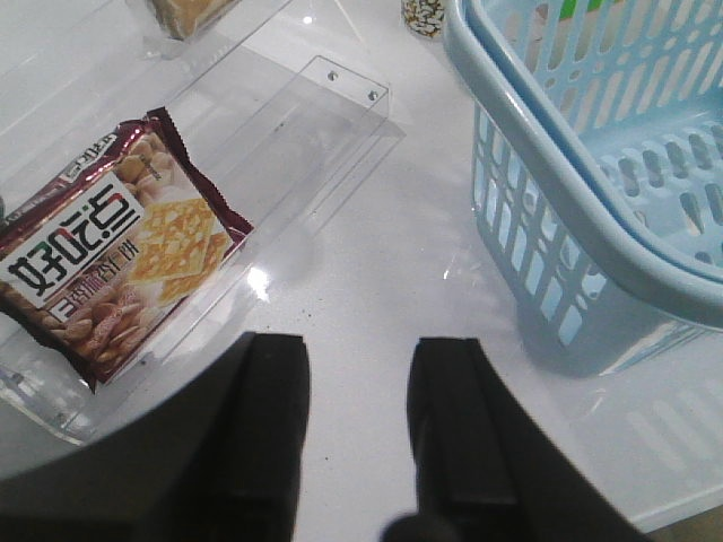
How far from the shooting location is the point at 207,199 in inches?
14.84

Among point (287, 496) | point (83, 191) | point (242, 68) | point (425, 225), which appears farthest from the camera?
point (242, 68)

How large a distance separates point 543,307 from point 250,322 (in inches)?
7.93

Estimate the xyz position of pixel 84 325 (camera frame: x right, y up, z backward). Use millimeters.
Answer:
(-166, -48, -333)

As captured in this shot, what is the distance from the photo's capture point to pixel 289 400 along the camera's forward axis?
9.2 cm

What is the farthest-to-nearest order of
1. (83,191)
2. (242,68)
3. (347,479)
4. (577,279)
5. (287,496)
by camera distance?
(242,68) > (347,479) > (83,191) > (577,279) > (287,496)

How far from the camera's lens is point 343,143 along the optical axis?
481 millimetres

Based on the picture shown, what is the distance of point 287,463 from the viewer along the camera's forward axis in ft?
0.253

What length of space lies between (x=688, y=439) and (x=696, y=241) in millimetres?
143

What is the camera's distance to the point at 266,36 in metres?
0.559

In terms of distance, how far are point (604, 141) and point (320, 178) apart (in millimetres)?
233

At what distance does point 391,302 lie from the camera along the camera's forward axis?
1.315 feet

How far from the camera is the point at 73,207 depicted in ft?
1.006

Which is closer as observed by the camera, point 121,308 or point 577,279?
point 577,279

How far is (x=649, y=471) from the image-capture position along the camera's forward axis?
33.6 cm

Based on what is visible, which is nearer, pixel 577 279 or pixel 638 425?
pixel 577 279

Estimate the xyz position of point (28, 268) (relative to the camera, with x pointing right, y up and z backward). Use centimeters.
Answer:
(-17.8, -1.2, -29.8)

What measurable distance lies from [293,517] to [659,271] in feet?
0.564

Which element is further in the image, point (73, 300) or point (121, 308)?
point (121, 308)

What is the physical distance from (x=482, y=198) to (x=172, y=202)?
0.677 feet

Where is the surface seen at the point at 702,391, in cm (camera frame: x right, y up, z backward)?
(21.8, -9.3, -35.9)

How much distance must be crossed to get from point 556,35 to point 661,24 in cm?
8.5

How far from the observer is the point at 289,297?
40.6cm
